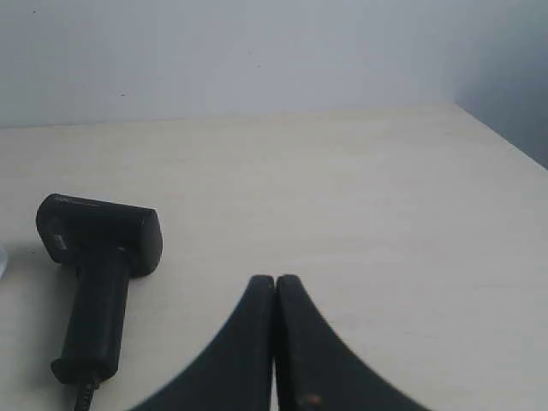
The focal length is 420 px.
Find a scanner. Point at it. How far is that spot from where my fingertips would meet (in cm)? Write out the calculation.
Where the fingertips would meet: pixel (278, 307), depth: about 12.0 cm
Scanner: pixel (96, 273), depth: about 32.6 cm
Ahead = object depth - fingertip depth = 32.6 - 12.0 = 20.6 cm
Right of the fingertips: about -13.7 cm
Down from the fingertips: about 3.1 cm
Straight-line distance = sqrt(ahead^2 + right^2 + down^2) = sqrt(20.6^2 + (-13.7)^2 + 3.1^2) = 24.9 cm
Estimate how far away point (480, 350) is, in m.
0.322
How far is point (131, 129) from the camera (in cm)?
62.3
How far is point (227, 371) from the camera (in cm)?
7.2
